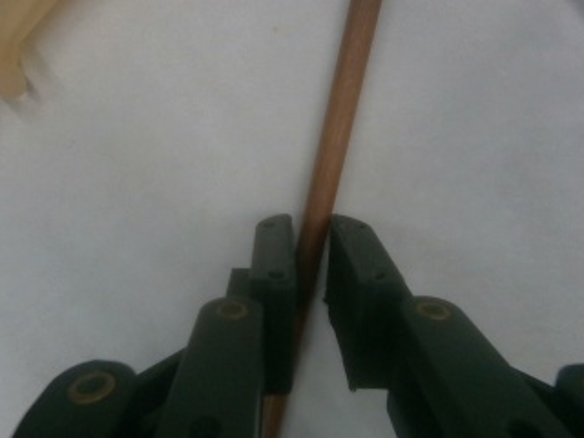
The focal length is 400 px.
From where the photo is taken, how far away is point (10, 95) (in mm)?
101

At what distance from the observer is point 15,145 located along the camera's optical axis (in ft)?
0.35

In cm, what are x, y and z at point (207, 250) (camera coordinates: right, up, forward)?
(-2.4, -0.9, 11.0)

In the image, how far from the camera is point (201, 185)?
0.358 feet

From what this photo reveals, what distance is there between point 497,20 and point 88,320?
0.458ft

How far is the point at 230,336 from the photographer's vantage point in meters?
0.06

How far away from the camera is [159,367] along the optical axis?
0.06 meters

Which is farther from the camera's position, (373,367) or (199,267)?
(199,267)

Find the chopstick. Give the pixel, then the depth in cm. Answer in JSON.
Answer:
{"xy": [345, 110], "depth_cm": 10.6}

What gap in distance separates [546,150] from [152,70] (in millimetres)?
109

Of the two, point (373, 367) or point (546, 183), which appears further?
point (546, 183)

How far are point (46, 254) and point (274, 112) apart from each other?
7.6cm

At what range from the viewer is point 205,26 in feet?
0.35

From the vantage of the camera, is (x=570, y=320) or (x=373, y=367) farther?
(x=570, y=320)

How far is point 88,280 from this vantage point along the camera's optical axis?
0.362 ft

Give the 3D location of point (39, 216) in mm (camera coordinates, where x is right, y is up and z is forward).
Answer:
(-72, 1, 109)

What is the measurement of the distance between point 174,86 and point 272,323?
72 mm

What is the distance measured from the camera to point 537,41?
0.353ft
